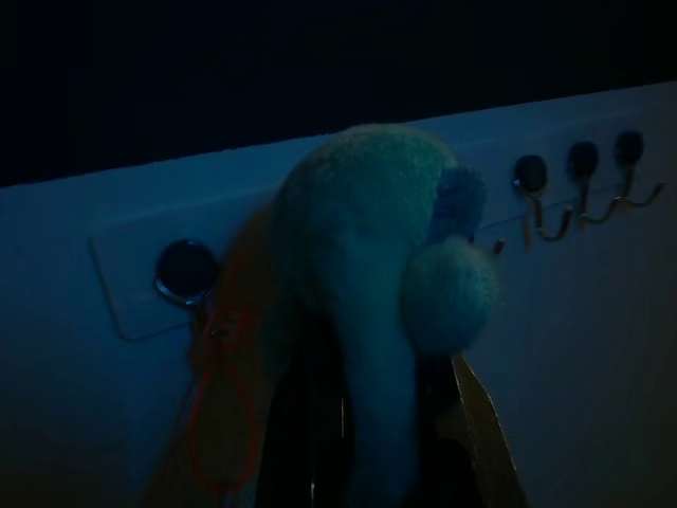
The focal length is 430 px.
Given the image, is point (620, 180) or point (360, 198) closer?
point (360, 198)

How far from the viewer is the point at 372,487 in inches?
2.77

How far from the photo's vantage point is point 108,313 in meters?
0.139

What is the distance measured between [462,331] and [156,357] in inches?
4.51

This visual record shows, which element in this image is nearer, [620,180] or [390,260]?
[390,260]

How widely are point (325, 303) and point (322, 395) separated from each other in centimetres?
1.7

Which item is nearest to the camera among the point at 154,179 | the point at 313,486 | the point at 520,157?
the point at 313,486

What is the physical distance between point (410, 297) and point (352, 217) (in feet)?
0.064

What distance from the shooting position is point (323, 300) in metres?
0.082

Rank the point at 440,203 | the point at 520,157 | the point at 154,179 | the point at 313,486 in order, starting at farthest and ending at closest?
the point at 520,157
the point at 154,179
the point at 440,203
the point at 313,486

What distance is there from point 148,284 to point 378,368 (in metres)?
0.100

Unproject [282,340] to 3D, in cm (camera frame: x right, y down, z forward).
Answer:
(-1.3, 2.0, 10.2)

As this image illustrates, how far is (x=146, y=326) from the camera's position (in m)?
0.144

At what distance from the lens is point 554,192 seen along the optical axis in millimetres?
224

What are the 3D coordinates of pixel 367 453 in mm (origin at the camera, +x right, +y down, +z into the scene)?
(5, 33, 71)

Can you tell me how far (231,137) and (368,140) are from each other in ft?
0.269

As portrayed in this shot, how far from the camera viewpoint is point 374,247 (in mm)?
80

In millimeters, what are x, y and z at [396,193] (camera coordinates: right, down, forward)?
(11, -12, 84)

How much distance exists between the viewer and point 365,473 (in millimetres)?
70

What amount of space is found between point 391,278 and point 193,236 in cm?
9.4

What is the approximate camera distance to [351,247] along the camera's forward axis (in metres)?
0.081

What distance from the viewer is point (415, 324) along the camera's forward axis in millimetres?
75
